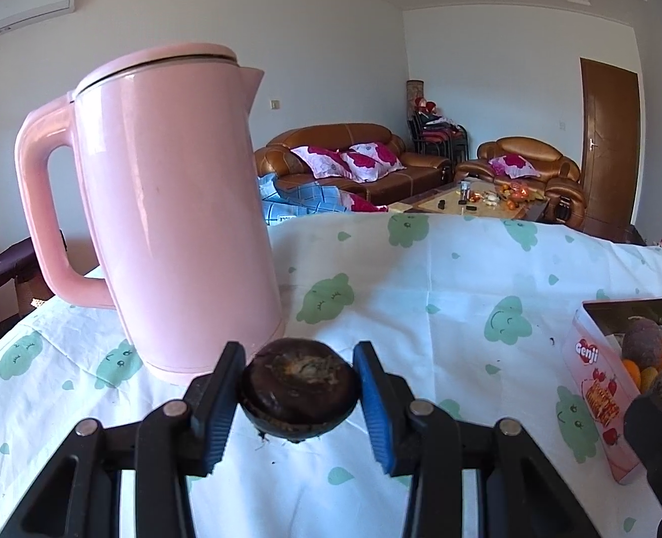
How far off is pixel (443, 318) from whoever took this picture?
It's 26.8 centimetres away.
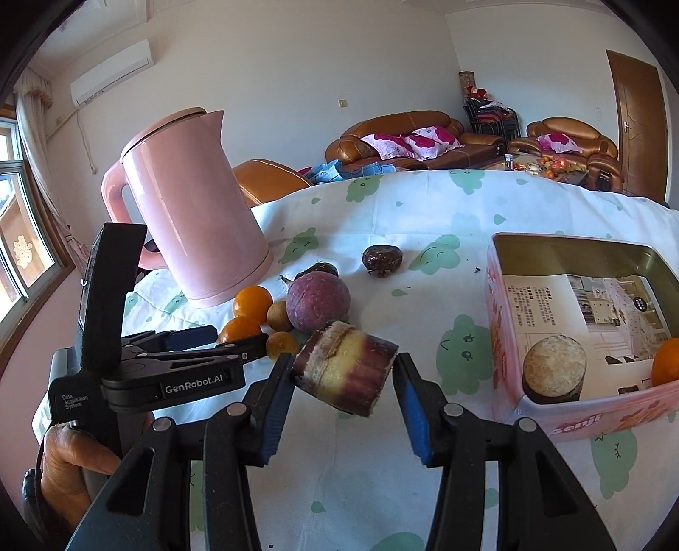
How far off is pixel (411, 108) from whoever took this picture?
It's 268.7 centimetres away.
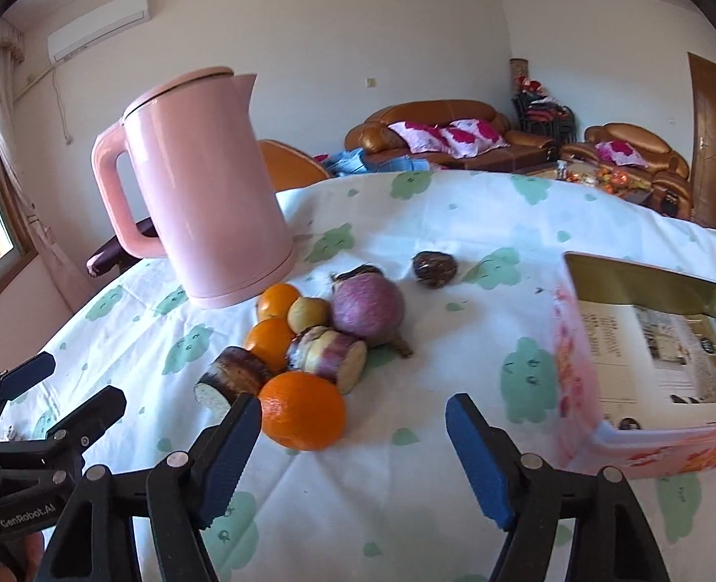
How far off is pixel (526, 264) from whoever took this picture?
It's 25.7 centimetres away.
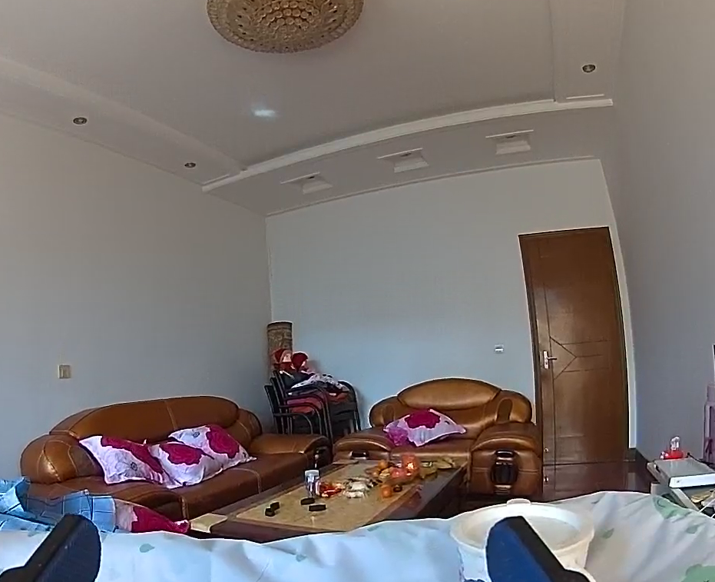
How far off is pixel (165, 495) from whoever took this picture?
It's 202.7 centimetres away.
